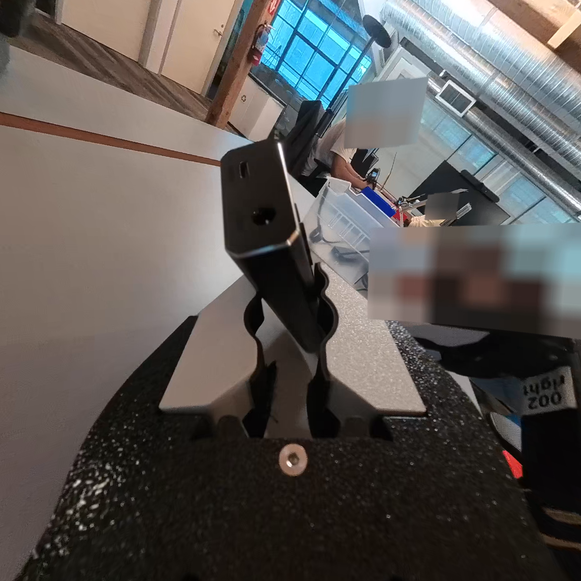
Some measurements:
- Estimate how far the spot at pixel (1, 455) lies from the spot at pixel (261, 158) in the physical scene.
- 141 millimetres.
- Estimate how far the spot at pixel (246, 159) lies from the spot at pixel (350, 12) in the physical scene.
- 6077 millimetres.
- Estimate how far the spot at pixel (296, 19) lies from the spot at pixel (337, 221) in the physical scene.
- 6322 millimetres.
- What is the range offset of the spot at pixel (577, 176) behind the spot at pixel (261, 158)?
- 3827 millimetres.
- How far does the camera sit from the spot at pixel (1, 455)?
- 88 millimetres.
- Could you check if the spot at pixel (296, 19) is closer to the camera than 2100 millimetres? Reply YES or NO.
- NO.
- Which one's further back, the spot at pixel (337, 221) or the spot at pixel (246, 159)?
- The spot at pixel (337, 221).
